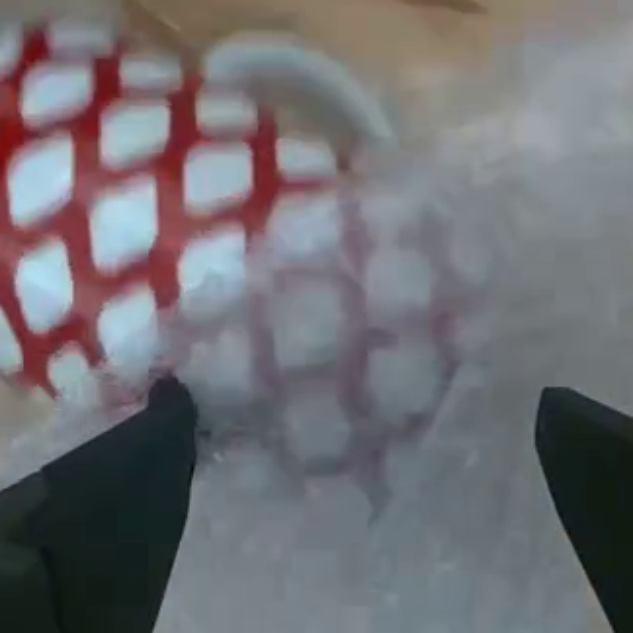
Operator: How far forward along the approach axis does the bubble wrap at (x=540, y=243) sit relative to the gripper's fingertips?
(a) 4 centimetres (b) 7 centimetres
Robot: (b) 7 centimetres
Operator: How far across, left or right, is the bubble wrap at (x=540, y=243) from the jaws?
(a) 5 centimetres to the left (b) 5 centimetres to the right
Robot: (b) 5 centimetres to the right
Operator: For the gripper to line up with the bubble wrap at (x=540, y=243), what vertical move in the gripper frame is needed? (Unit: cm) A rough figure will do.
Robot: 1 centimetre up
